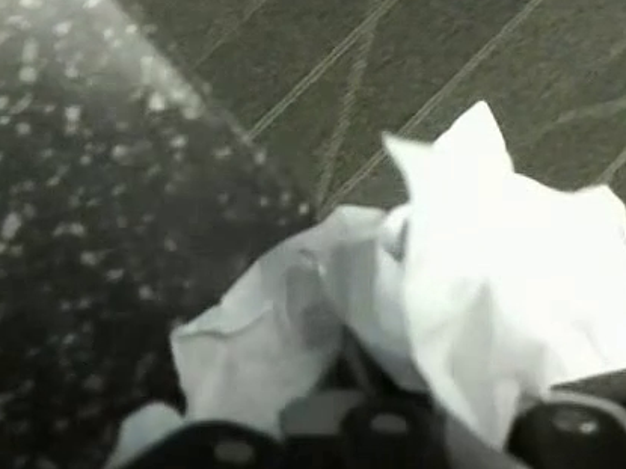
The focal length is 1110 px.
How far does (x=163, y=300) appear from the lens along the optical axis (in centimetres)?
17.3

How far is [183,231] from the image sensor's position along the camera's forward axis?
0.565ft

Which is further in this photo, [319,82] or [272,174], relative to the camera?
[319,82]

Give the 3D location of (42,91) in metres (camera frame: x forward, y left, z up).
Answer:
(0.161, 0.040, 0.021)

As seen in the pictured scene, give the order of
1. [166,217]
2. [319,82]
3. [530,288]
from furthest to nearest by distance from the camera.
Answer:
[319,82]
[166,217]
[530,288]

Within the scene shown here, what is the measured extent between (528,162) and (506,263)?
1.064 meters

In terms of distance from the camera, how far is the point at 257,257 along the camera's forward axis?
17.7 centimetres

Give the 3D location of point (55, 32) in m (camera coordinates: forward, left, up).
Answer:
(0.161, 0.038, 0.030)

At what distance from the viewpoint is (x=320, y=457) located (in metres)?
0.124

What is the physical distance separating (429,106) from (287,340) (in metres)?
1.003

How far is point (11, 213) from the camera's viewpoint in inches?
6.38

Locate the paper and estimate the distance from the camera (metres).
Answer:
(521,276), 0.148 metres

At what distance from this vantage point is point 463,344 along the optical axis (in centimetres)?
14.2

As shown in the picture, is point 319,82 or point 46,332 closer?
point 46,332

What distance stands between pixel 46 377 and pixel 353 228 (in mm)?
53

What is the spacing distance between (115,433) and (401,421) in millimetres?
64

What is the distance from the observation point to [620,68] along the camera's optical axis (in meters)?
1.214

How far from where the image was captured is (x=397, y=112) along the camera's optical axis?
1127 millimetres
